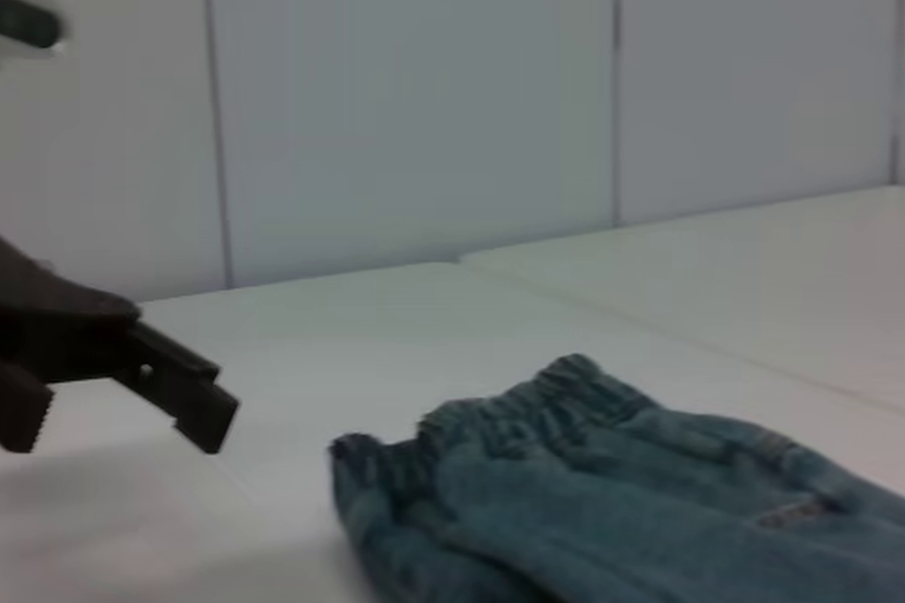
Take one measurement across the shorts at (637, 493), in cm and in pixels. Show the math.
Physical size: about 22.9 cm
Edge pixels: (334, 493), (898, 493)
Size in the image = 898 - 334 = 564 px
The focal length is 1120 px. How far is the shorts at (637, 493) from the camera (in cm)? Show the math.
Distance = focal length * physical size / size in the image = 1120 * 22.9 / 564 = 45.5 cm
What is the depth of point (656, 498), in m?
0.454
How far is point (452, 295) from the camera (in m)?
0.839
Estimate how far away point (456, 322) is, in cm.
76.4
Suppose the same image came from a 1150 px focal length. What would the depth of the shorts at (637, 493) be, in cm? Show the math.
Distance = focal length * physical size / size in the image = 1150 * 22.9 / 564 = 46.7 cm
